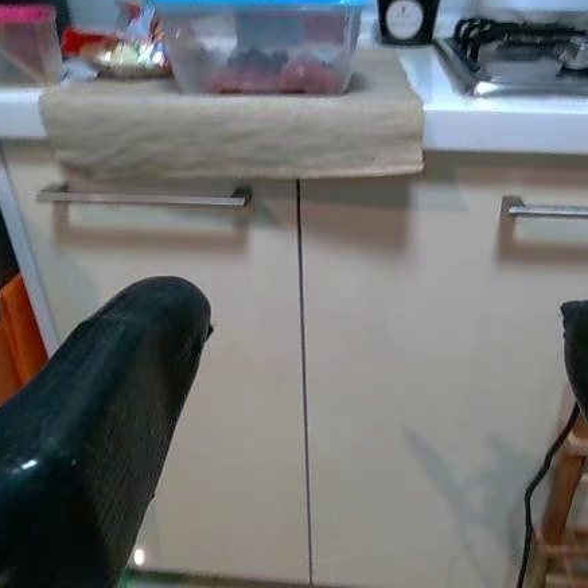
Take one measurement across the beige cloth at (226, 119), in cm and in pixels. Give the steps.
Real size ≈ 33.1 cm
Edges: (45, 128), (422, 110)
Size in pixels = √((422 - 45)² + (128 - 110)²) = 377 px
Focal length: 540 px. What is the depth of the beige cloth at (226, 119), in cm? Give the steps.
Depth = focal length · real size / size in pixels = 540 · 33.1 / 377 = 47.4 cm
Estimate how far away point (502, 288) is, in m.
0.533
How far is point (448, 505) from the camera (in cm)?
69.1
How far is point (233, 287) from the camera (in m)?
0.562
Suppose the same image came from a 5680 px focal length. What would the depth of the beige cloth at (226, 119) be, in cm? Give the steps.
Depth = focal length · real size / size in pixels = 5680 · 33.1 / 377 = 498.7 cm
